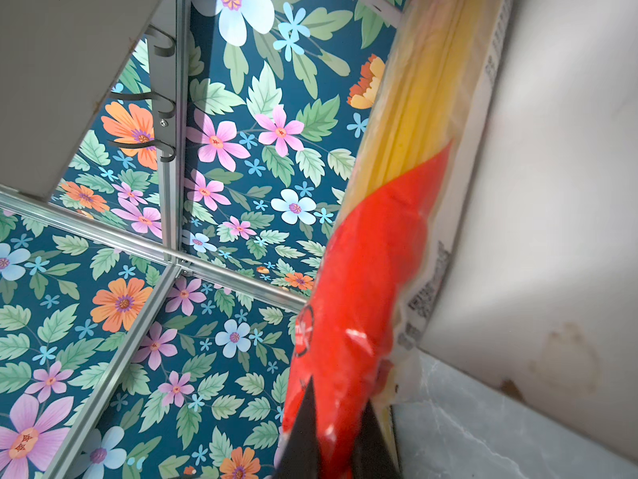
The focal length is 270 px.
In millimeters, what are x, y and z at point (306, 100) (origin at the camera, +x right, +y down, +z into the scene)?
(-15, -170, 345)

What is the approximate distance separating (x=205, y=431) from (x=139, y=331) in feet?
0.836

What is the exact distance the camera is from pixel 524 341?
6.4 centimetres

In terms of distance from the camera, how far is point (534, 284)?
2.59 inches

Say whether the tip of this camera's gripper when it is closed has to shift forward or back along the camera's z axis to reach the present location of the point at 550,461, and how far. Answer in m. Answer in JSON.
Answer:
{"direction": "forward", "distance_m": 0.078}

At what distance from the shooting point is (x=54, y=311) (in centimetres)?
60.6

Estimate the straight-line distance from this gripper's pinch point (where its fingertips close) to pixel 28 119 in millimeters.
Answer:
152

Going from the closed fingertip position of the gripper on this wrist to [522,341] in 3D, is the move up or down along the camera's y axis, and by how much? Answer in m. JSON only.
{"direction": "up", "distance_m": 0.024}

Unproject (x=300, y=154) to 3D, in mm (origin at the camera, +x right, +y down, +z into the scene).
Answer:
(-27, -124, 413)

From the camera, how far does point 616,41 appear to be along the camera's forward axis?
0.065 metres

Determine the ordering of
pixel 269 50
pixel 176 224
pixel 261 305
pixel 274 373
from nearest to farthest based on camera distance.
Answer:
pixel 269 50, pixel 176 224, pixel 274 373, pixel 261 305

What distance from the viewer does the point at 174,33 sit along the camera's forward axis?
27.9cm

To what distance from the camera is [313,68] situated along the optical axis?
12.33 inches

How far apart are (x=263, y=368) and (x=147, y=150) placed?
0.543 meters

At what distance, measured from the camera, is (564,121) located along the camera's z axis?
72 mm

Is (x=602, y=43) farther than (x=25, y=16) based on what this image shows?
No

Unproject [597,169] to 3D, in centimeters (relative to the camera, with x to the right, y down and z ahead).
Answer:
(6.7, -1.6, 6.0)

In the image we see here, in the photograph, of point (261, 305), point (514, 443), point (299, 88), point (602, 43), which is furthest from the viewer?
point (261, 305)

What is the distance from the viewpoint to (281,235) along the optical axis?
0.579 metres

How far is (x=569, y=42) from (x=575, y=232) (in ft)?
0.209

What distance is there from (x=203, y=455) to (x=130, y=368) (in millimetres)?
233

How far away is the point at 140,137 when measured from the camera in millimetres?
439

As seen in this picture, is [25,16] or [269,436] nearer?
[25,16]

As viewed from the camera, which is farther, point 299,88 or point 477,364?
point 299,88

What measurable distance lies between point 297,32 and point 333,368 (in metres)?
0.328

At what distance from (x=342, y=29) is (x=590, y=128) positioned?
0.284 m

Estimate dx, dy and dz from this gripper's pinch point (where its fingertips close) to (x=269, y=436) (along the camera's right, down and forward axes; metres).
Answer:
(-0.120, 0.389, 0.563)
